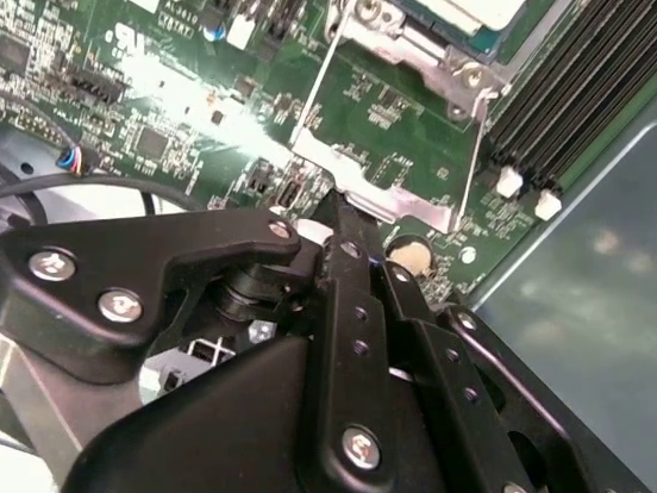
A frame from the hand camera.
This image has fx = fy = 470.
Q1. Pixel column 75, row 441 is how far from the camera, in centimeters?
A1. Roughly 5.9 centimeters.

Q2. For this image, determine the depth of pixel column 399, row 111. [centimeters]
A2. Roughly 18.6 centimeters.

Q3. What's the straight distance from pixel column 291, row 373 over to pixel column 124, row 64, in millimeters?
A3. Roughly 149 millimeters.

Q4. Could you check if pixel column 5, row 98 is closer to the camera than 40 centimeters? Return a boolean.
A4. True

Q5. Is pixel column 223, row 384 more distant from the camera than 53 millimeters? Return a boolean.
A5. True

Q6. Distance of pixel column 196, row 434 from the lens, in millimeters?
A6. Roughly 60 millimeters.

